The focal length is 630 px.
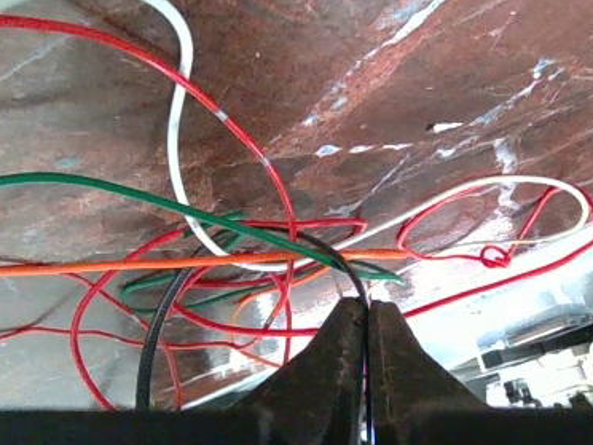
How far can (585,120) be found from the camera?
0.585 feet

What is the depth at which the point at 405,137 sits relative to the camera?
0.16 metres

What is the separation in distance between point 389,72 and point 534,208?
0.15 meters

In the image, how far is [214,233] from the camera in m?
0.18

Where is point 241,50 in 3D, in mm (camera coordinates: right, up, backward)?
(-9, 30, -110)

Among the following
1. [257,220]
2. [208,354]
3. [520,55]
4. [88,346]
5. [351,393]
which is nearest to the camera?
[351,393]

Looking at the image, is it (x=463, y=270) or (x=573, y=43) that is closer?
(x=573, y=43)

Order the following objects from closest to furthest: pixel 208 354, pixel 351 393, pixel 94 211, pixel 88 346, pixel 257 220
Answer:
1. pixel 351 393
2. pixel 94 211
3. pixel 257 220
4. pixel 88 346
5. pixel 208 354

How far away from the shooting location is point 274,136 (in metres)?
0.14

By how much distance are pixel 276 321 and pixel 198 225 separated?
13.9 centimetres

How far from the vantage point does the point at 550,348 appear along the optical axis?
3.384 feet

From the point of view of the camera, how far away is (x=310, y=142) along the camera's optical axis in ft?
0.48

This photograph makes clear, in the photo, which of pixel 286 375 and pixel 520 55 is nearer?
pixel 286 375

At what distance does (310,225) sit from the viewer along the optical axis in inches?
7.85

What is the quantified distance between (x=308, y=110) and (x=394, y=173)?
52 mm

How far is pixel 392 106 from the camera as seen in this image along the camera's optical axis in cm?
14.1

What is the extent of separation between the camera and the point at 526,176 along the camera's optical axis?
0.21 metres

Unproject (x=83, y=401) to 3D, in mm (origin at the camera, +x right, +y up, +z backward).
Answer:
(-124, -105, -383)

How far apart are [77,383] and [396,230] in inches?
7.71

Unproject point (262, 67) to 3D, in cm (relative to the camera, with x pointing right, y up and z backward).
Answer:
(-0.6, 2.8, -11.6)

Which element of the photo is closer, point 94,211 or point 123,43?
point 123,43

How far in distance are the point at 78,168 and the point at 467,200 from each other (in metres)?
0.14

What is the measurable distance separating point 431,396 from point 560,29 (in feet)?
0.29
